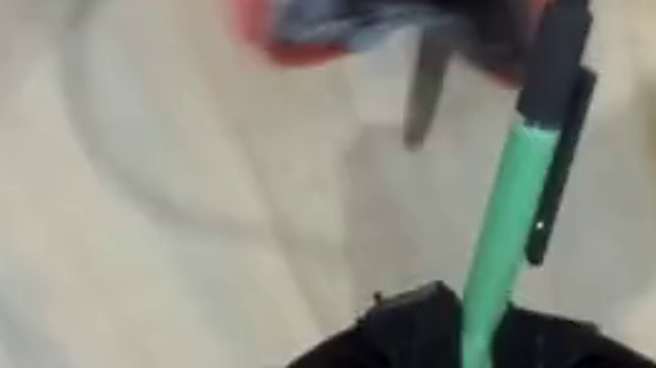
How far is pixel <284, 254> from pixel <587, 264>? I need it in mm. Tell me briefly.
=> Pixel <284, 254> and pixel <587, 264> are 112 millimeters apart.
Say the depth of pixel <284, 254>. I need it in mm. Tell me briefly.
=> The range from the camera to pixel <284, 254> is 338 millimeters.
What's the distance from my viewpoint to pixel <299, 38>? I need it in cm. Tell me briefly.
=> The camera sees pixel <299, 38> at a depth of 23.5 centimeters.
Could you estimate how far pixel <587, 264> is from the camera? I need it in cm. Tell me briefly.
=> Measured from the camera, pixel <587, 264> is 33.1 centimeters away.
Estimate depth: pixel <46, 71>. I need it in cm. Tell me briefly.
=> The range from the camera to pixel <46, 71> is 31.7 centimeters.
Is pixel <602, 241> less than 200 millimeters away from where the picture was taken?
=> no
